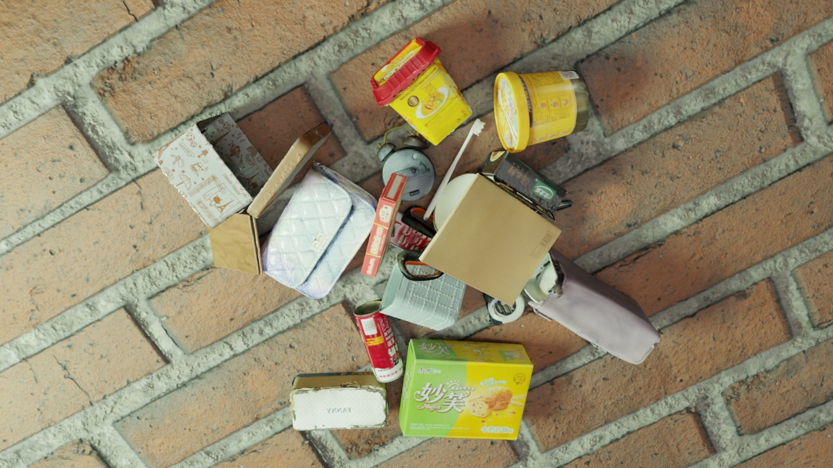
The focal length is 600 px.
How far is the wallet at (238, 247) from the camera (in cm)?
95.0
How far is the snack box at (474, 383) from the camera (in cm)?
103.4
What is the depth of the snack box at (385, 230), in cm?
91.2
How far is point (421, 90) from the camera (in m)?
0.824
